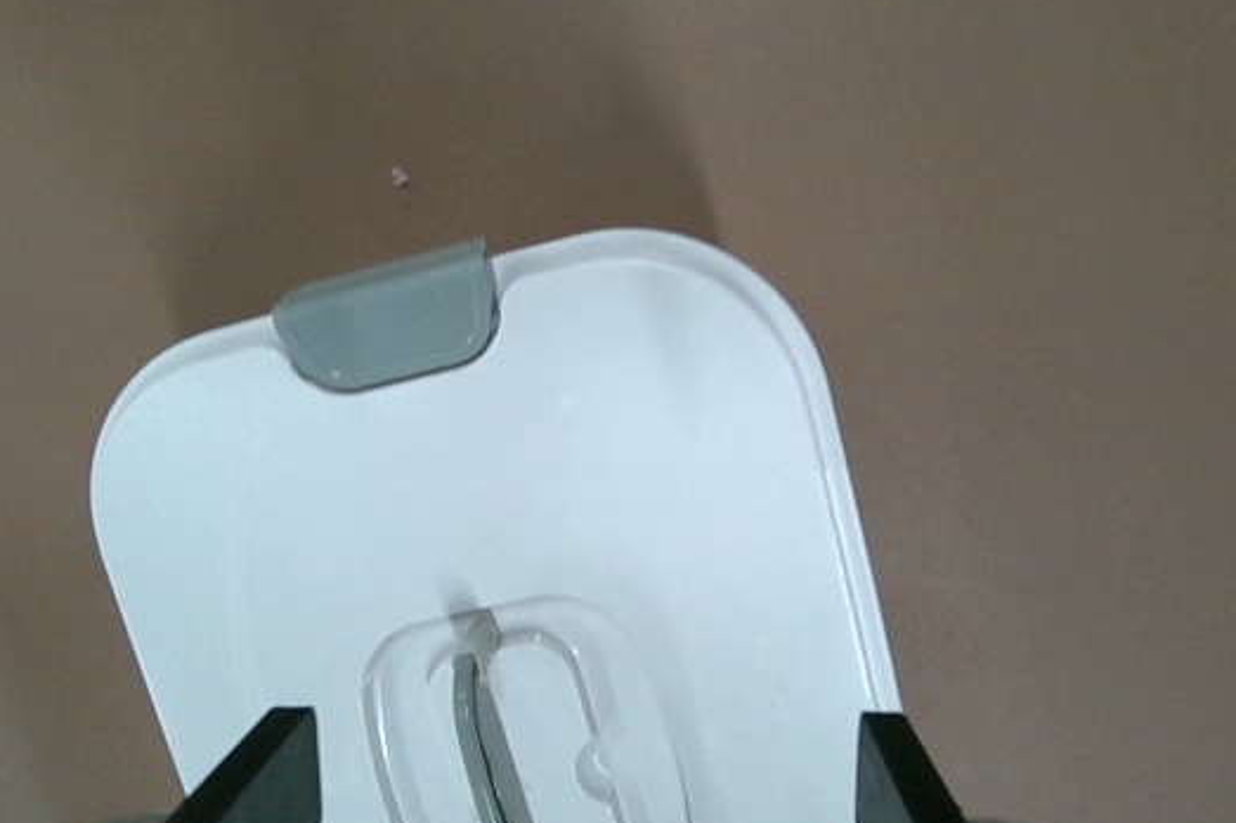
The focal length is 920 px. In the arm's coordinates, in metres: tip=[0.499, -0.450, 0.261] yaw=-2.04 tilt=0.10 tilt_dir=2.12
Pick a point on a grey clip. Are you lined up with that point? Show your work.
Grey clip: pixel (414, 315)
Where the gripper would land: (630, 561)
Gap right in the picture ~ -0.059 m
Gap up in the picture ~ 0.073 m
Picture right, in the arm's axes = (cos(yaw), sin(yaw)) = (cos(-2.04), sin(-2.04)) = (-0.452, -0.892)
Picture up, in the arm's axes = (-sin(yaw), cos(yaw)) = (0.892, -0.452)
Move = gap right * picture right + gap up * picture up = -0.059 * (-0.452, -0.892) + 0.073 * (0.892, -0.452) = (0.092, 0.020) m
Goal = tip + move = (0.499, -0.450) + (0.092, 0.020) = (0.591, -0.430) m
Distance to move = sqrt(0.092**2 + 0.020**2) = 0.094 m
Lined up (within 0.02 m)? 0.094 >= 0.02, so no
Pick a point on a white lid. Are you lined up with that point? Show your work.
White lid: pixel (629, 469)
Where the gripper would land: (630, 561)
Gap right in the picture ~ 0.000 m
Gap up in the picture ~ 0.028 m
Picture right, in the arm's axes = (cos(yaw), sin(yaw)) = (cos(-2.04), sin(-2.04)) = (-0.452, -0.892)
Picture up, in the arm's axes = (-sin(yaw), cos(yaw)) = (0.892, -0.452)
Move = gap right * picture right + gap up * picture up = 0.000 * (-0.452, -0.892) + 0.028 * (0.892, -0.452) = (0.025, -0.013) m
Goal = tip + move = (0.499, -0.450) + (0.025, -0.013) = (0.524, -0.463) m
Distance to move = sqrt(0.025**2 + (-0.013)**2) = 0.028 m
Lined up (within 0.02 m)? 0.028 >= 0.02, so no
